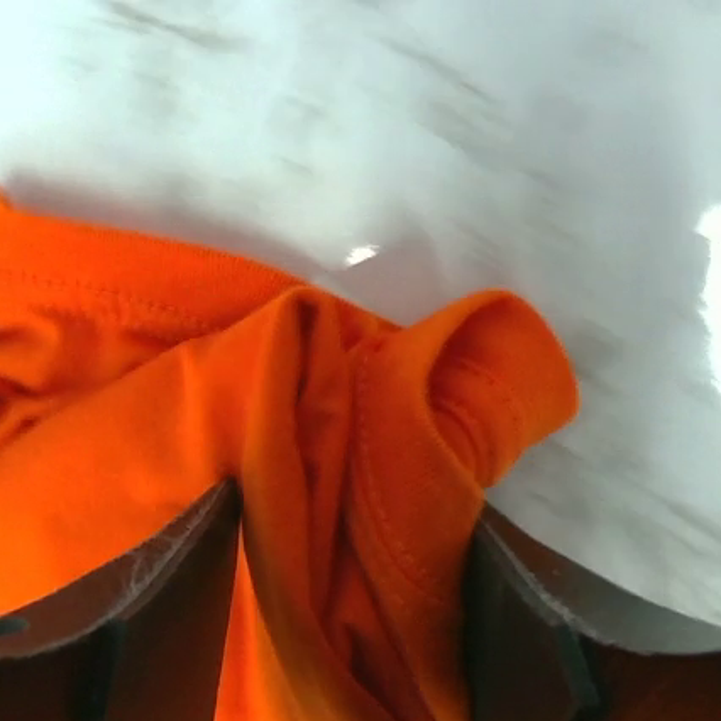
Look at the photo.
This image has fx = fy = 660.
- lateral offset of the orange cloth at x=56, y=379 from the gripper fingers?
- left: 6.8 cm
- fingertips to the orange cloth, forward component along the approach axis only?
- about 2.7 cm
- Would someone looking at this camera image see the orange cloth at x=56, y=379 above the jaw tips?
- yes
